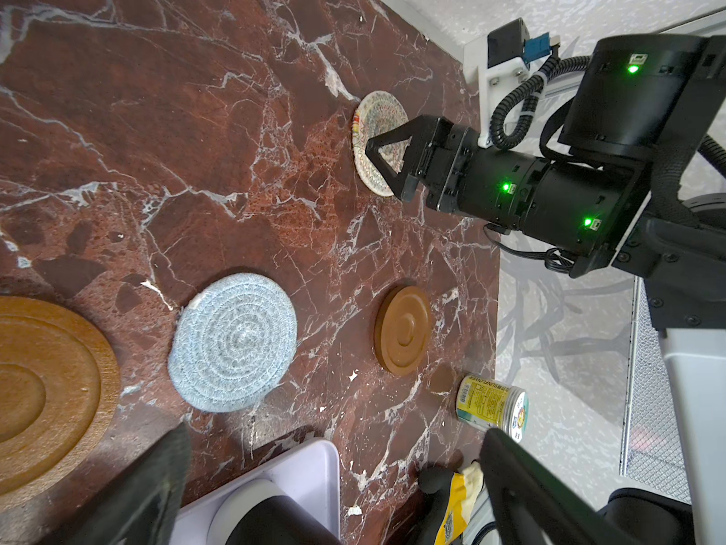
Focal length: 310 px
<question>how far do I still have to push forward to be even with the wooden coaster at pixel (10, 379)</question>
<answer>The wooden coaster at pixel (10, 379): 6.5 centimetres.</answer>
<question>For alignment with the wooden coaster at pixel (10, 379), would you move the gripper left or right?</question>
<answer>The answer is left.</answer>
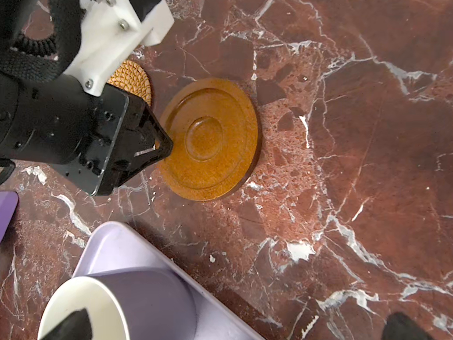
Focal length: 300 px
<question>how far do I still have to push forward to be even with the wooden coaster at pixel (210, 119)</question>
<answer>The wooden coaster at pixel (210, 119): 20.3 centimetres.</answer>
<question>For alignment with the wooden coaster at pixel (210, 119), would you move the gripper left or right?</question>
<answer>The answer is left.</answer>
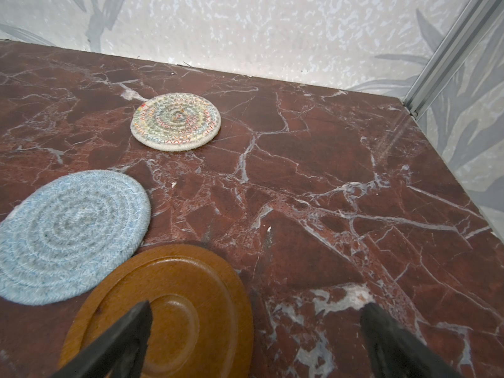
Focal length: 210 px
<question>how far do I still have to push forward to be even with the wooden coaster at pixel (190, 285)</question>
<answer>The wooden coaster at pixel (190, 285): 4.4 centimetres.</answer>
<question>For alignment with the wooden coaster at pixel (190, 285), would you move the gripper left or right?</question>
<answer>The answer is left.</answer>
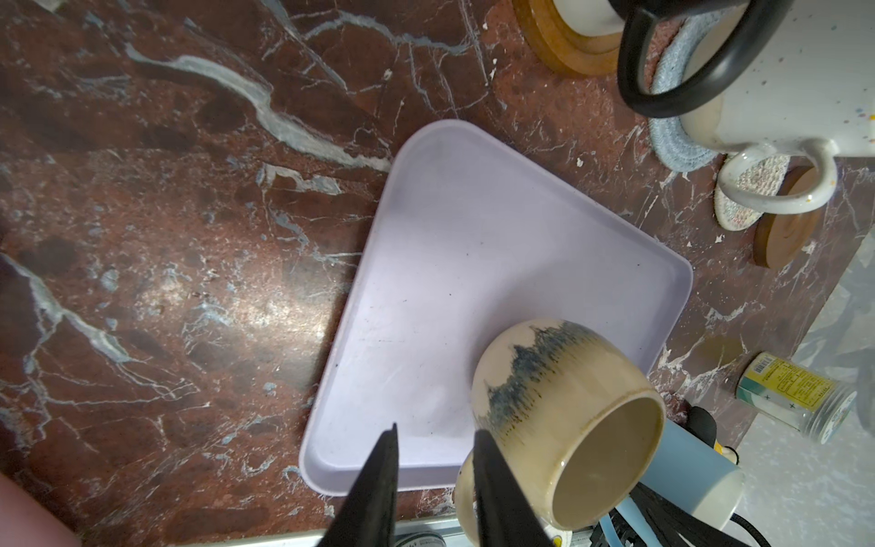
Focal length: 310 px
<question>how far do I still have to push forward to be even with the beige mug at pixel (569, 409)</question>
<answer>The beige mug at pixel (569, 409): 4.4 centimetres.</answer>
<question>For alignment with the beige mug at pixel (569, 409), would you move the gripper left or right?</question>
<answer>The answer is right.</answer>
